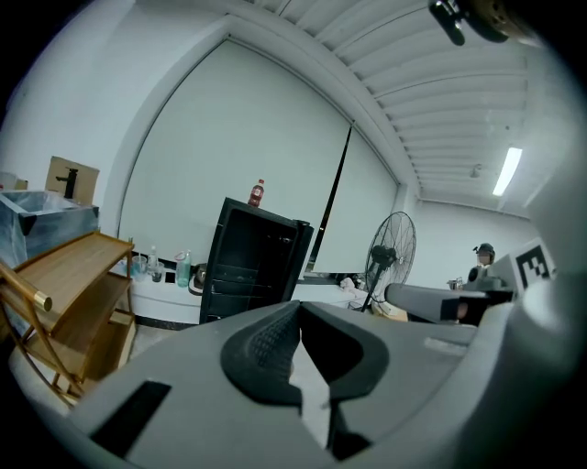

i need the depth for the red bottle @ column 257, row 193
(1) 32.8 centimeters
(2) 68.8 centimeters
(2)
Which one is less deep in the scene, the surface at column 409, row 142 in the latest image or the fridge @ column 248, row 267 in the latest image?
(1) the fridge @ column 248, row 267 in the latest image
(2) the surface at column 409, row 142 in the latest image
(1)
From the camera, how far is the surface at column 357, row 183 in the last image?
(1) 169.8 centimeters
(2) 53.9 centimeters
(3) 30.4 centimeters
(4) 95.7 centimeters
(1)
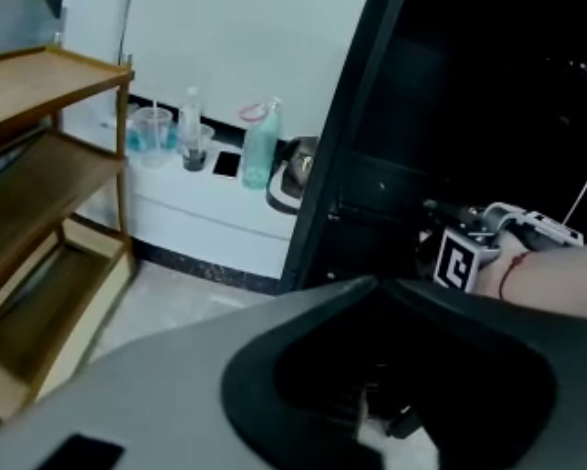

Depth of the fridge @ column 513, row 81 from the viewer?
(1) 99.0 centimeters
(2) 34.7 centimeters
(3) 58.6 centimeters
(2)
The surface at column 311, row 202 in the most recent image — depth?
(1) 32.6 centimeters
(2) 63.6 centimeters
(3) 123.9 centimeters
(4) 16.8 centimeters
(1)
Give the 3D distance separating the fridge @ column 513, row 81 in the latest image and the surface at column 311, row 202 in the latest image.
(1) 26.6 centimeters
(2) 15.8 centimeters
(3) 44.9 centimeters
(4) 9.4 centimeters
(3)
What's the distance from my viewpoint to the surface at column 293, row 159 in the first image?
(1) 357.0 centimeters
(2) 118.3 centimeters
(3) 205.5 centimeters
(2)
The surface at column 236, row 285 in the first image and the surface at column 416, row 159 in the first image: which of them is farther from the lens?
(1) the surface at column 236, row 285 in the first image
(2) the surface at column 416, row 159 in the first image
(2)
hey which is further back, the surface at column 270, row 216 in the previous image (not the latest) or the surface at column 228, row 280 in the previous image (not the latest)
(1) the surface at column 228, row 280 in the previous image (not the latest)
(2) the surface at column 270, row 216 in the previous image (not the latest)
(1)
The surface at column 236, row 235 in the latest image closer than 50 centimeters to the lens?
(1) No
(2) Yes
(1)
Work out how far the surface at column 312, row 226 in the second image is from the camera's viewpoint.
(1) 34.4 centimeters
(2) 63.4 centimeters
(1)
